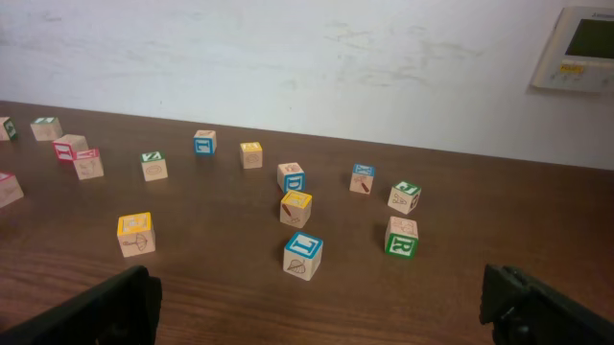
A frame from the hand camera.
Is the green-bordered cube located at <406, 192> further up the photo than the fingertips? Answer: yes
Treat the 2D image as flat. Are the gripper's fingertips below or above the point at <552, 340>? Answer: above
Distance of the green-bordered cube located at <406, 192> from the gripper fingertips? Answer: 13.8 in
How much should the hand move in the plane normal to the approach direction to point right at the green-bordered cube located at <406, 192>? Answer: right 5.3 in, down 5.0 in
